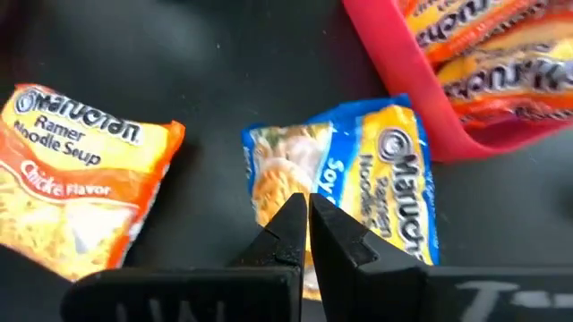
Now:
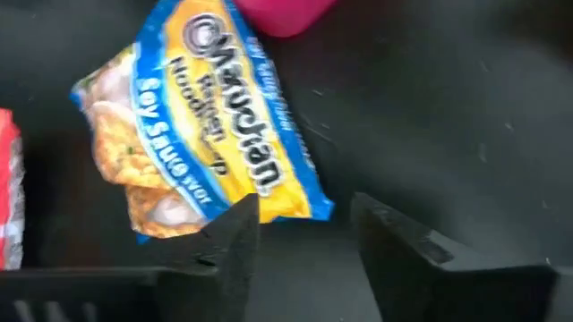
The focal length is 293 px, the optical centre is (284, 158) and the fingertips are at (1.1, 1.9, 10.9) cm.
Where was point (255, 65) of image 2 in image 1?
[425, 186]
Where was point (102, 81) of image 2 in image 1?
[292, 144]
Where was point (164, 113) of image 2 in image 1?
[337, 192]
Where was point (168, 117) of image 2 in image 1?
[339, 196]
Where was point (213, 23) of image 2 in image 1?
[404, 140]
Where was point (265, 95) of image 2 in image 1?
[429, 213]
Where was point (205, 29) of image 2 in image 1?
[394, 141]
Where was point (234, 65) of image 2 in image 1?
[410, 180]
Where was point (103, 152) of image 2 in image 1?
[268, 200]
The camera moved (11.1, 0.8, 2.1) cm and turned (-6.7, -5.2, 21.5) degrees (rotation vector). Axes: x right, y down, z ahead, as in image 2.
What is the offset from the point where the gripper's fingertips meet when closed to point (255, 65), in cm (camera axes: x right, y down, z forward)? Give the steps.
Match in image 1: (425, 186)
Lens distortion: small
With the camera's turn undone = (425, 186) rotated by (6.7, 5.2, -21.5) degrees = (454, 91)
Parallax in x = 454 - 255 = 199 px
Pixels from centre = 454 - 284 = 170 px
Depth = (focal length * move right - pixels from centre * move ahead) / parallax = (293 * 11.1 - 170 * 2.1) / 199 = (3252.3 - 357) / 199 = 2895.3 / 199 = 14.5 cm
Right of the camera = (x - centre x) * depth / focal length = (255 - 284) * 14.5 / 293 = -1.4 cm
Down from the camera = (y - centre y) * depth / focal length = (65 - 158) * 14.5 / 293 = -4.6 cm
Offset = (right, down, depth) - fingertips = (-1.4, -4.6, 14.5) - (1.1, 1.9, 10.9) = (-2.5, -6.5, 3.6) cm
Would the fingertips close on that exact spot? no
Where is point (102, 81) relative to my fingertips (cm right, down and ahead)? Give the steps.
Match in image 1: (292, 144)
Lens distortion: small
With the camera's turn undone = (292, 144) rotated by (6.7, 5.2, -21.5) degrees = (306, 103)
Parallax in x = 306 - 102 = 204 px
Pixels from centre = 306 - 284 = 22 px
Depth = (focal length * move right - pixels from centre * move ahead) / parallax = (293 * 11.1 - 22 * 2.1) / 204 = (3252.3 - 46.2) / 204 = 3206.1 / 204 = 15.7 cm
Right of the camera: about -9.9 cm
Down from the camera: about -4.2 cm
Offset = (right, down, depth) - fingertips = (-9.9, -4.2, 15.7) - (1.1, 1.9, 10.9) = (-11.0, -6.1, 4.8) cm
Would the fingertips close on that exact spot? no
